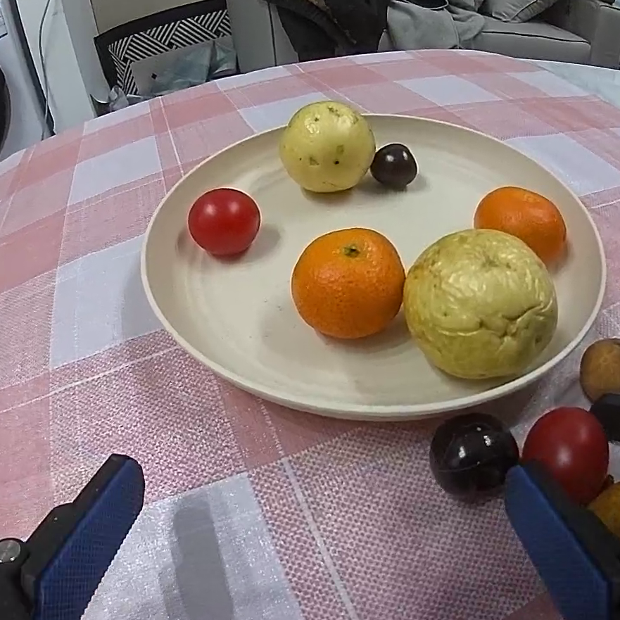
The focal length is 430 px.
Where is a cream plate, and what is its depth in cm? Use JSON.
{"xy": [231, 313], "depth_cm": 17.0}
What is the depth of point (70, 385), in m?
0.16
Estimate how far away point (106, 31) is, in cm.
120.6
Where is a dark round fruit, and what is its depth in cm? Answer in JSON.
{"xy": [395, 167], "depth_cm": 20.9}
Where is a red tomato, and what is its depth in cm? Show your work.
Pixel: (223, 221)
Edge pixels: (188, 222), (260, 222)
Size in the image = 260 - 188 = 72 px
Actual size: about 3.1 cm
Depth = focal length * actual size / size in the image = 430 * 3.1 / 72 = 18.5 cm
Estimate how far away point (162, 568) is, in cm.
11.1
